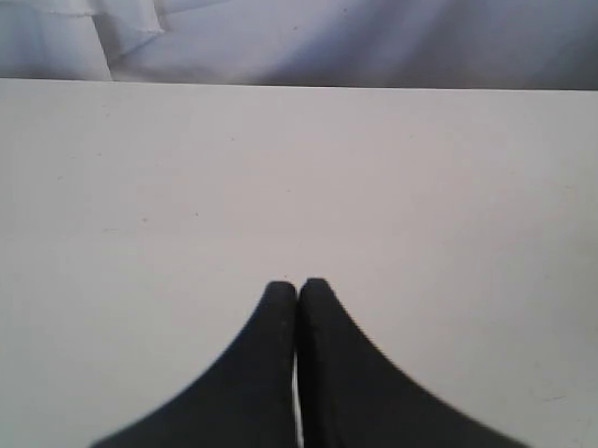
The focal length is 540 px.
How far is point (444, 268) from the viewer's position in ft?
1.327

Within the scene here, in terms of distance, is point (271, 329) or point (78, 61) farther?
point (78, 61)

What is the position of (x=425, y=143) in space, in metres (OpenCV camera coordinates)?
(0.131, -0.083, 0.558)

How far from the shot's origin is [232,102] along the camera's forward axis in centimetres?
64.4

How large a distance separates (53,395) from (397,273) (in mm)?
236

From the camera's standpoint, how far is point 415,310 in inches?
14.57

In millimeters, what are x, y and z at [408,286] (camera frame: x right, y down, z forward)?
(77, 44, 389)

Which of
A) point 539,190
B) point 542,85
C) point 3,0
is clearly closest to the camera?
point 539,190

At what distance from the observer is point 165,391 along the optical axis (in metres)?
0.320

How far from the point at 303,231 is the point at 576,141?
31.9 cm

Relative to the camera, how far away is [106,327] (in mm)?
359

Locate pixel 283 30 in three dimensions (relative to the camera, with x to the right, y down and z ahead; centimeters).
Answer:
(-2.3, -28.4, 78.3)

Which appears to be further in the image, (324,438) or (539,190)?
(539,190)

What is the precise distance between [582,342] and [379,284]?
0.427 feet

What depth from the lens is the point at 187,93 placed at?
26.31 inches

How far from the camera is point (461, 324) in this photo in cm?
36.0

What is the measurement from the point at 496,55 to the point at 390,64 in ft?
0.512

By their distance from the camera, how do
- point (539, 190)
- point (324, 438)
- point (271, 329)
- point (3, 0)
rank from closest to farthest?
point (324, 438), point (271, 329), point (539, 190), point (3, 0)

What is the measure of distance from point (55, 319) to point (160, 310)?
0.222 feet

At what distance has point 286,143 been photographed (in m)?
0.559

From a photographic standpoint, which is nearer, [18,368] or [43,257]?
[18,368]

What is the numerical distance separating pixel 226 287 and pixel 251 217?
8.5 centimetres

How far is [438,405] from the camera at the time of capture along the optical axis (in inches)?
2.79
